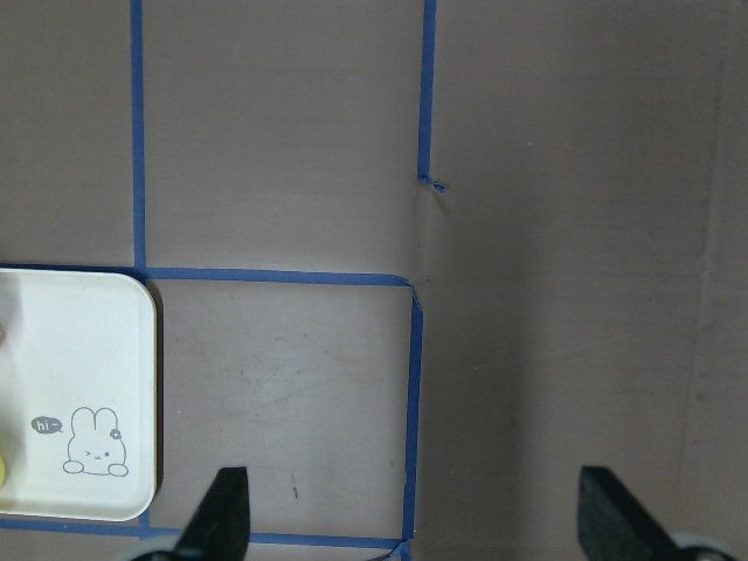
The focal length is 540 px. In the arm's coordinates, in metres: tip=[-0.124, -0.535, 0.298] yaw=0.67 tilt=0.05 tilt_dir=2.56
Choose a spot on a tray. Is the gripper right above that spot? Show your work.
Tray: at (76, 330)
Going straight down, the gripper lands at: (400, 326)
Offset right in the picture ≈ -0.284 m
Offset up in the picture ≈ 0.002 m
Picture right, in the arm's axes = (cos(yaw), sin(yaw)) = (cos(0.67), sin(0.67)) = (0.784, 0.621)
Picture up, in the arm's axes = (-sin(yaw), cos(yaw)) = (-0.621, 0.784)
Move = offset right × picture right + offset up × picture up = -0.284 × (0.784, 0.621) + 0.002 × (-0.621, 0.784) = (-0.224, -0.175) m
Target = tip + move = (-0.124, -0.535) + (-0.224, -0.175) = (-0.348, -0.710) m
Distance to move = √((-0.224)² + (-0.175)²) = 0.284 m
Lined up (within 0.02 m)? 0.284 ≥ 0.02, so no
